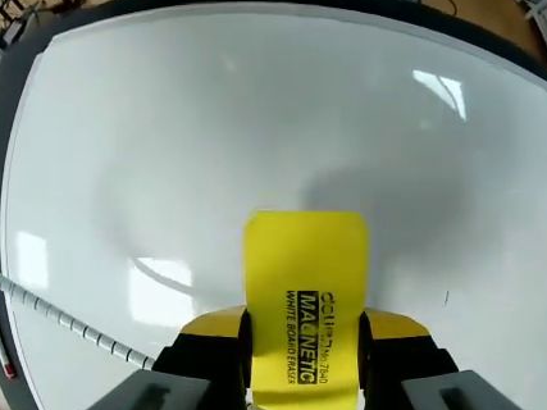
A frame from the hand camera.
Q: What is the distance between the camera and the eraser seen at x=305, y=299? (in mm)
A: ~94 mm
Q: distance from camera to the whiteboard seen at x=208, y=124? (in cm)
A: ~18.5 cm
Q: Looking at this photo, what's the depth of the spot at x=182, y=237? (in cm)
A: ~18.0 cm
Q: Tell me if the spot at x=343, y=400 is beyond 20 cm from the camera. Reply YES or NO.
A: NO
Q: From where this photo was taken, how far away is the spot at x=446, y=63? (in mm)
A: ~183 mm
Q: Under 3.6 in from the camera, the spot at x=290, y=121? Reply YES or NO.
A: NO
